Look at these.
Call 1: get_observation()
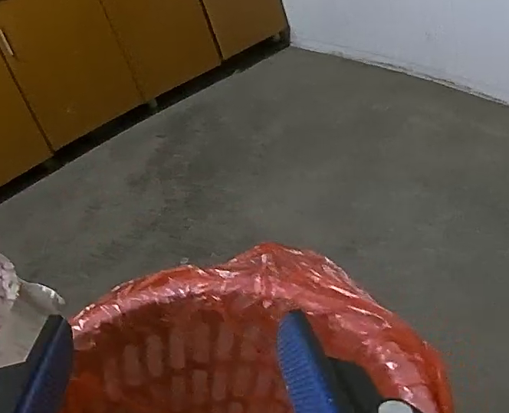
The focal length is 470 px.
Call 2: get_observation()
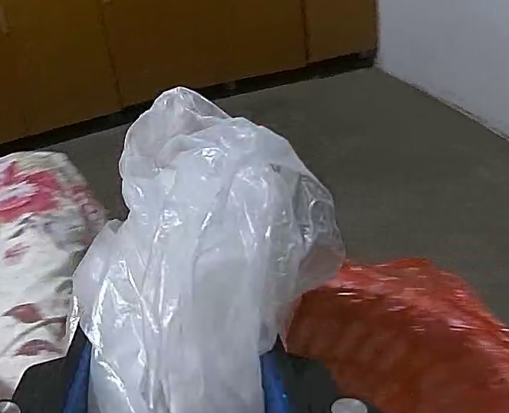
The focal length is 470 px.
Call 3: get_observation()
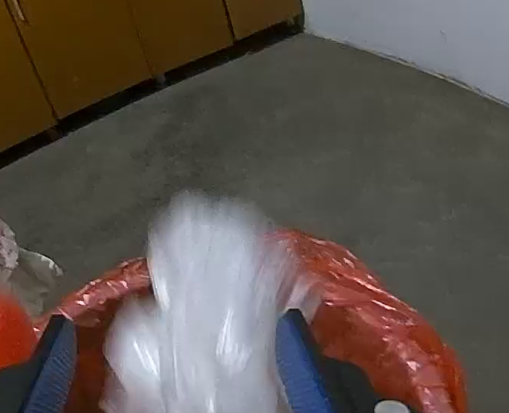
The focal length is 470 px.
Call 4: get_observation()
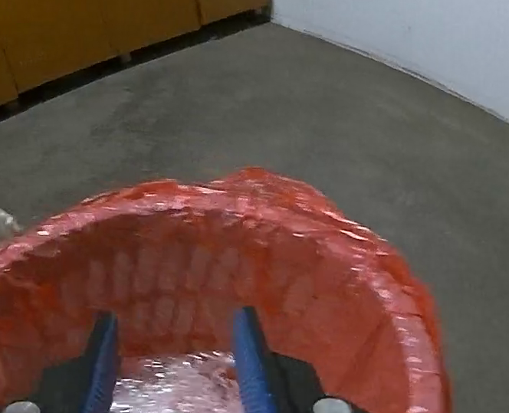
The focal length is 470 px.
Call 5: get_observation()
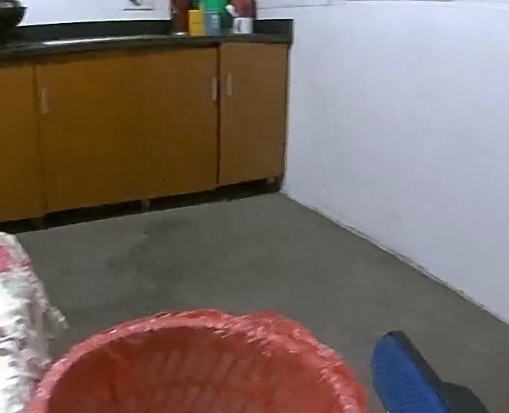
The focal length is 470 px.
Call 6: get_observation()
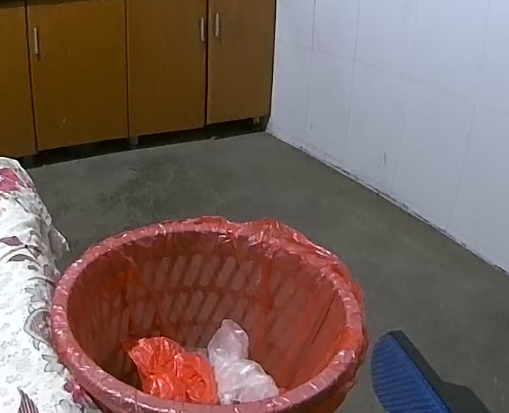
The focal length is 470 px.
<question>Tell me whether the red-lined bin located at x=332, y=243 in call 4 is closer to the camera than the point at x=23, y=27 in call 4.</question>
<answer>Yes.</answer>
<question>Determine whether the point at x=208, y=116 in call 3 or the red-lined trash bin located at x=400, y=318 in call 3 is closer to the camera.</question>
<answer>The red-lined trash bin located at x=400, y=318 in call 3.</answer>
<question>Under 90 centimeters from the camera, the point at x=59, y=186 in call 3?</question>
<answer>No.</answer>
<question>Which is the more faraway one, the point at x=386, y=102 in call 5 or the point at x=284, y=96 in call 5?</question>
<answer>The point at x=284, y=96 in call 5.</answer>
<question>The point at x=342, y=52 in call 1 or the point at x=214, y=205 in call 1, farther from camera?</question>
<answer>The point at x=342, y=52 in call 1.</answer>
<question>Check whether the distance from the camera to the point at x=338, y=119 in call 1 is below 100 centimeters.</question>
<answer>No.</answer>
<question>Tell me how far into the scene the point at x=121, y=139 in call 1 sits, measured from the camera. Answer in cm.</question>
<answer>180 centimeters.</answer>
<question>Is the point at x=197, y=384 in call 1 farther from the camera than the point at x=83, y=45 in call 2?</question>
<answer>No.</answer>
